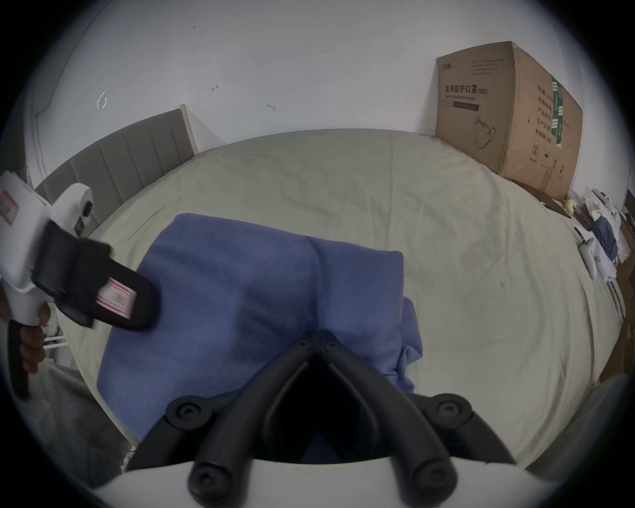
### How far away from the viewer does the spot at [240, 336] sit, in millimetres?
Somewhere near 94 mm.

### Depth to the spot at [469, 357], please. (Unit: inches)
That's 3.7 in.

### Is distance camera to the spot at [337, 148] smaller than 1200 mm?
yes

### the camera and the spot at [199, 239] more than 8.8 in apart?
no

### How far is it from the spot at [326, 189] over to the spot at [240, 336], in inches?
Close to 9.7 in.

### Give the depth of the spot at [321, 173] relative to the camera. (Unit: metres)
About 0.333 m from the camera.

